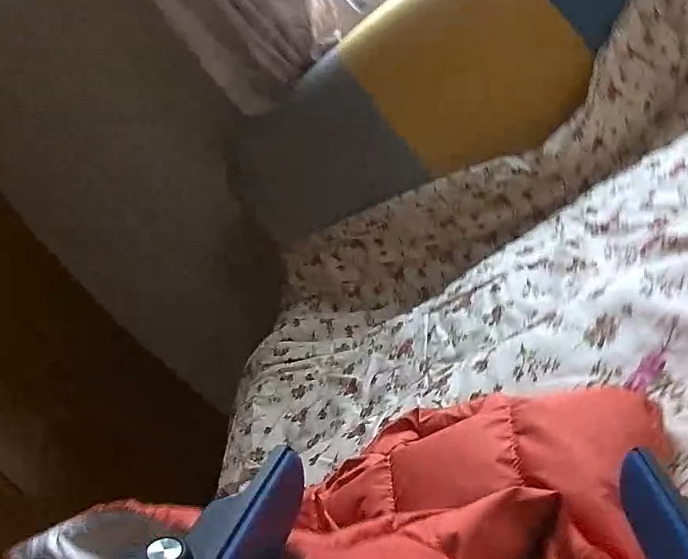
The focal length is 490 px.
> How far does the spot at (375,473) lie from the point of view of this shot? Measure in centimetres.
roughly 24.3 centimetres
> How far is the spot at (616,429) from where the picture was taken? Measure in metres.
roughly 0.169 metres
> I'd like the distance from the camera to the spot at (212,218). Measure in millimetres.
roughly 1475 millimetres
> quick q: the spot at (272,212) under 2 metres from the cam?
yep
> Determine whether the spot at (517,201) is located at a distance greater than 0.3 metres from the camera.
yep
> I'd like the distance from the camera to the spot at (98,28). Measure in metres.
roughly 1.239 metres
